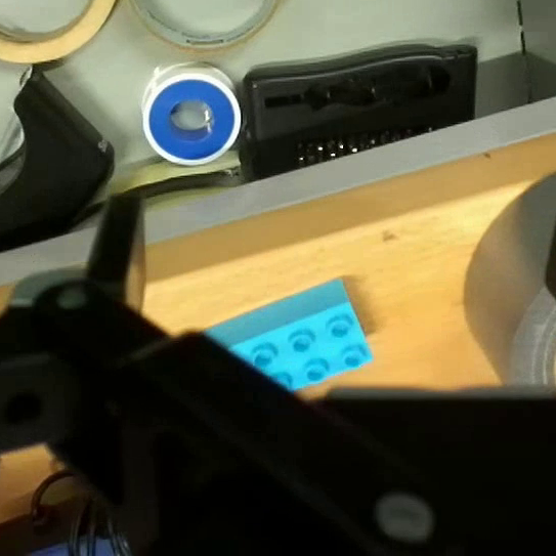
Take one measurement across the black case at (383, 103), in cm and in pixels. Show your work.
True size ≈ 12.6 cm
Endpoints: (247, 124), (475, 89)
Size in pixels = √((475 - 247)² + (124 - 89)²) = 231 px
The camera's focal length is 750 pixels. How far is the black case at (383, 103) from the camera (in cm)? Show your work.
Depth = focal length · true size / size in pixels = 750 · 12.6 / 231 = 40.9 cm
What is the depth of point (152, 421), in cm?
9.2
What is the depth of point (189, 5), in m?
0.400
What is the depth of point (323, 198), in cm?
33.6
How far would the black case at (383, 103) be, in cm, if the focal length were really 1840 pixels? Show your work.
Depth = focal length · true size / size in pixels = 1840 · 12.6 / 231 = 100.4 cm
